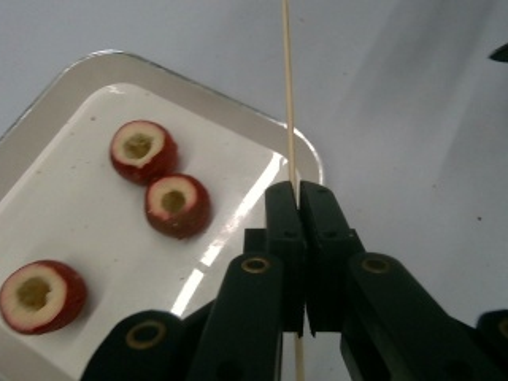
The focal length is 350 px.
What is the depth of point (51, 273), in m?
0.140
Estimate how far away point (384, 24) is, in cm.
20.7
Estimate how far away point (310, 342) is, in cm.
14.8
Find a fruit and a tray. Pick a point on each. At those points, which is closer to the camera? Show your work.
Fruit: at (43, 289), depth ≈ 14.5 cm
Tray: at (43, 203), depth ≈ 17.2 cm
Compare the depths: 14.5 < 17.2
Answer: fruit
